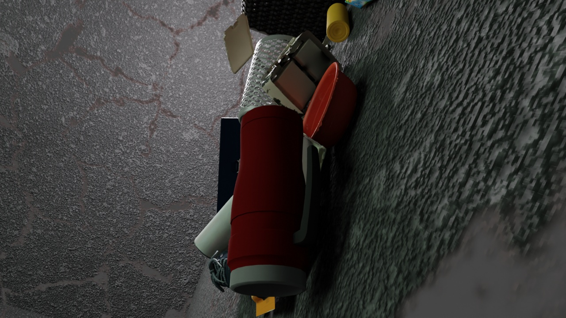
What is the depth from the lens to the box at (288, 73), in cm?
68.0
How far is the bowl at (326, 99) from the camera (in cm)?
55.8
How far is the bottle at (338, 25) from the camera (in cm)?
80.5
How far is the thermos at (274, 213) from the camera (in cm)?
44.0
